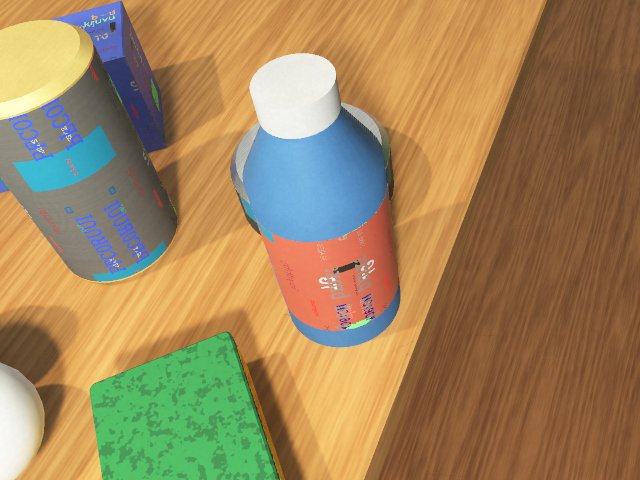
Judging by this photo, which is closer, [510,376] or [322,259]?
[322,259]

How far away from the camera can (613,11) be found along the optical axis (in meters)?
1.440

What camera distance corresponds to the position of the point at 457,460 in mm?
900

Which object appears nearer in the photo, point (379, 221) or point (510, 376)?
point (379, 221)

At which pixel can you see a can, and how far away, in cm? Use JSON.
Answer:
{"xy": [78, 155], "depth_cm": 29.6}

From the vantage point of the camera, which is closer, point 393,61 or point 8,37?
point 8,37

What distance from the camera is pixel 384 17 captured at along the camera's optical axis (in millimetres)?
476

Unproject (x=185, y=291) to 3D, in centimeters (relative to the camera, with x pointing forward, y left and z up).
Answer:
(35.1, 7.0, -2.7)

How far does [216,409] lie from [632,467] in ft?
2.511

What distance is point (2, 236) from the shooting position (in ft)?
1.309

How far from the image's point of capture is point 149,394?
0.921 ft

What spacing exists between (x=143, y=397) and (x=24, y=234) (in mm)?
168

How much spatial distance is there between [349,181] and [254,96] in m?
0.045

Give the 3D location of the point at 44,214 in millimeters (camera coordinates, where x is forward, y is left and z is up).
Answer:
(318, 129, 12)

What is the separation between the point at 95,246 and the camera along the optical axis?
335 millimetres

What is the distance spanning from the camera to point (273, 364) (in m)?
0.316

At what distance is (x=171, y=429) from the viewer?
0.269 m

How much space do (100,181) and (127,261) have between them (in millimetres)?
54
